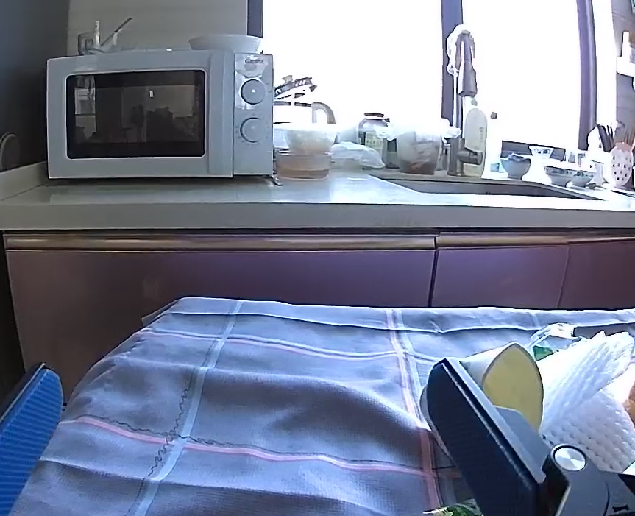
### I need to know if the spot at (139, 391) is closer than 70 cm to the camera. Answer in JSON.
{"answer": true}

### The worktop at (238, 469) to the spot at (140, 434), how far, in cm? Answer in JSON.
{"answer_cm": 7.1}

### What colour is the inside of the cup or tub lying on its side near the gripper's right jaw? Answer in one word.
Yellow

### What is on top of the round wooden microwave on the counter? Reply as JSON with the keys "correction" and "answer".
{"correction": "The microwave is a boxy white one, not round or wooden.", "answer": "A pale, shallow bowl or dish and another small item with a stick-like handle poking up."}

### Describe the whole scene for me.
This is a kitchen seen from behind a gripper, with a table in front covered by a checked cloth and a few items at its right side. Behind it, a pale counter holds a microwave, jars, containers and bowls, with a sink and tap below bright windows. Purplish cupboards run beneath the counter.

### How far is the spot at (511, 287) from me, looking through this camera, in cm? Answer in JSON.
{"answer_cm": 82.8}

